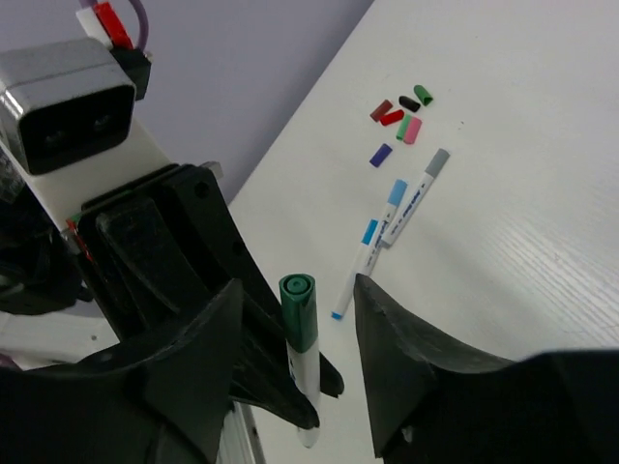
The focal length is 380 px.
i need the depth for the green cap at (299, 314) 14.3 cm
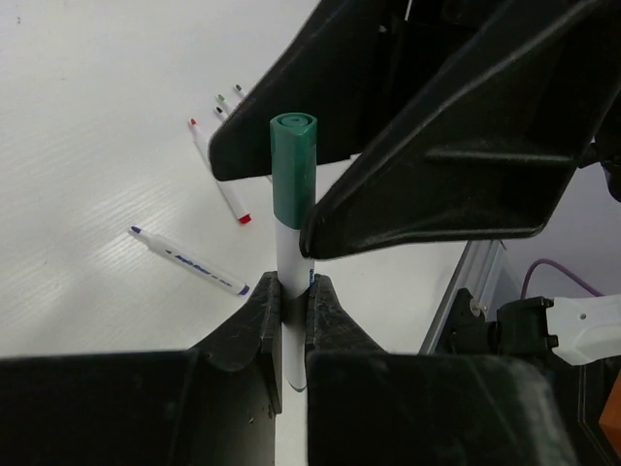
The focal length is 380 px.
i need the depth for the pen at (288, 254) 11.5 cm
